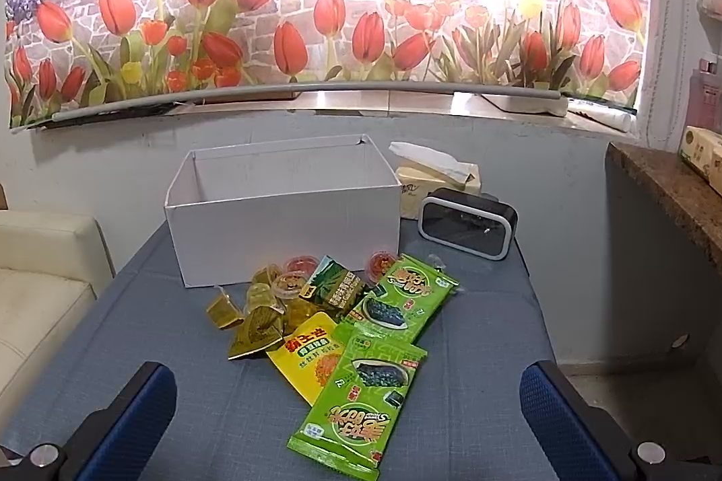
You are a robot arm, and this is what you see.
[request] Suppose the white box at (245, 208) exactly fills one box and the green seaweed packet at (346, 429) exactly fills another. Which box holds the green seaweed packet at (346, 429), the bigger box or the smaller box?
[reply] The smaller box
[request] Would it be a mistake to say the white box at (245, 208) is smaller than the green seaweed packet at (346, 429)?
[reply] Yes
